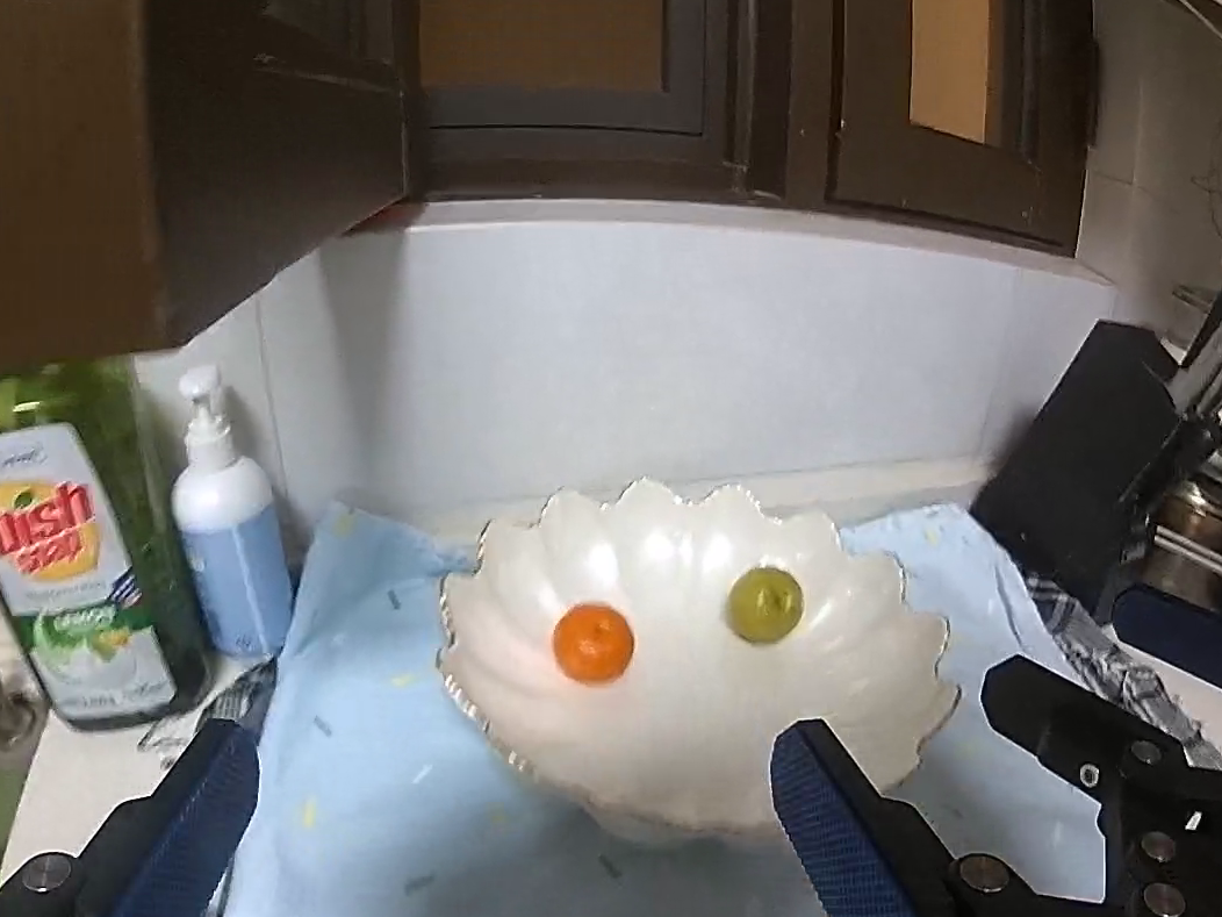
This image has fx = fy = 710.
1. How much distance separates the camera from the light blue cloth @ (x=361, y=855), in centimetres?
Approximately 31.0 cm
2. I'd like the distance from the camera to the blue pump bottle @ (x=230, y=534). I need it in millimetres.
Approximately 369 mm
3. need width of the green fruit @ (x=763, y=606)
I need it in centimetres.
Approximately 5.1 cm
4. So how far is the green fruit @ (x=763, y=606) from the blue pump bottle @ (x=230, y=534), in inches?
Approximately 12.3 in
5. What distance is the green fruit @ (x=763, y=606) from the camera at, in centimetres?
Approximately 41.2 cm
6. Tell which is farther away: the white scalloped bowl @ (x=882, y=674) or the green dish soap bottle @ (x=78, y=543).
The white scalloped bowl
